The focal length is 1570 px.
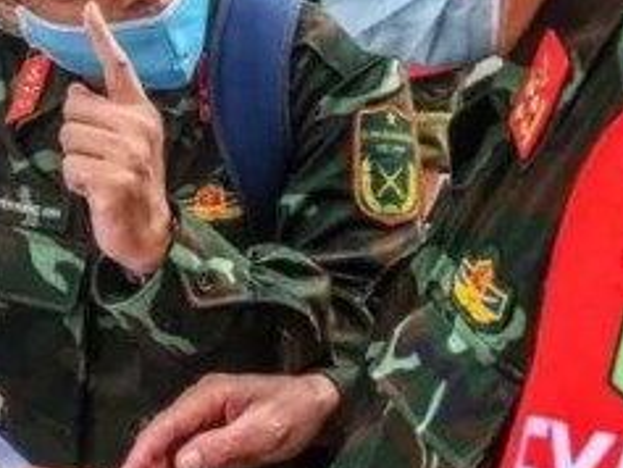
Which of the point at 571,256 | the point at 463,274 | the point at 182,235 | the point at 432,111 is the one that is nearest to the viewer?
the point at 571,256

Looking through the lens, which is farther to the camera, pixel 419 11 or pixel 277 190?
pixel 277 190

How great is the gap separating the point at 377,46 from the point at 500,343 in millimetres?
374

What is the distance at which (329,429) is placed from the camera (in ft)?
5.56

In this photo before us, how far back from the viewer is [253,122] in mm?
1803

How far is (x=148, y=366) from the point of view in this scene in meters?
1.81

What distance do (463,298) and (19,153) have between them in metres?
0.84

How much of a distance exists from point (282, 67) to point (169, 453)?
0.47m

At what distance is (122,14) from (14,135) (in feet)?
0.72

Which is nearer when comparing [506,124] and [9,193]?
[506,124]

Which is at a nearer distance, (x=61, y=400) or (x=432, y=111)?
(x=61, y=400)

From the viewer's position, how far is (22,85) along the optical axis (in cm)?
192

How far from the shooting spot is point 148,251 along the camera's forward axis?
1615 mm

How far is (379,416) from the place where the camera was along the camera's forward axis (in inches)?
52.3

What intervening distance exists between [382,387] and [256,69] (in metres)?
0.59

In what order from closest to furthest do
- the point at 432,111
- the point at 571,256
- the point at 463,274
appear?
the point at 571,256
the point at 463,274
the point at 432,111

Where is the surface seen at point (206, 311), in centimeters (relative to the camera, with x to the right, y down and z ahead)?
(-11, 8, 165)

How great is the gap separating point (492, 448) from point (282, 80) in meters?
0.75

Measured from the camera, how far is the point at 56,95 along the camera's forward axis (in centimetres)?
190

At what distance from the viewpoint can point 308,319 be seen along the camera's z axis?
5.61 ft

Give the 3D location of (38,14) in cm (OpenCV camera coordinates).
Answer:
(-33, -26, 186)

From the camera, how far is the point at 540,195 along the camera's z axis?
1.17 meters

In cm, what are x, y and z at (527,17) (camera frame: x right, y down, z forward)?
(17, -17, 126)
